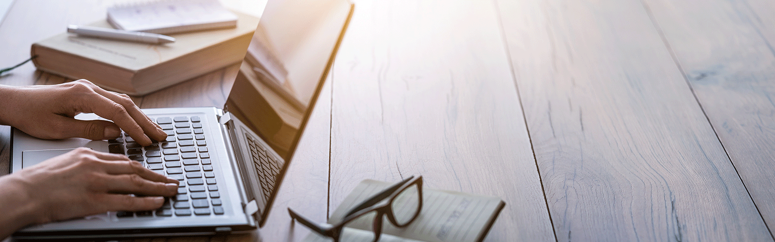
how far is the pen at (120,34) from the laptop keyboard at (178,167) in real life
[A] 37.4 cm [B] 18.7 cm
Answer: [A] 37.4 cm
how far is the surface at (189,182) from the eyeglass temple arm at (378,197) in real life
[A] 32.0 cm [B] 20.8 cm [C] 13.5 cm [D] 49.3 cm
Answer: [B] 20.8 cm
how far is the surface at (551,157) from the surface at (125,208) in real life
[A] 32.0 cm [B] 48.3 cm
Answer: [B] 48.3 cm
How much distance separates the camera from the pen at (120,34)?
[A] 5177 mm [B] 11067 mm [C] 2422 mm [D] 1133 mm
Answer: [D] 1133 mm
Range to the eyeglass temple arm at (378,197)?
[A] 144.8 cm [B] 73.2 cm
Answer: [B] 73.2 cm
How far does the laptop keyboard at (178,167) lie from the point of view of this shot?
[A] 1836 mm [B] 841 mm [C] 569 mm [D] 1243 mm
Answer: [B] 841 mm
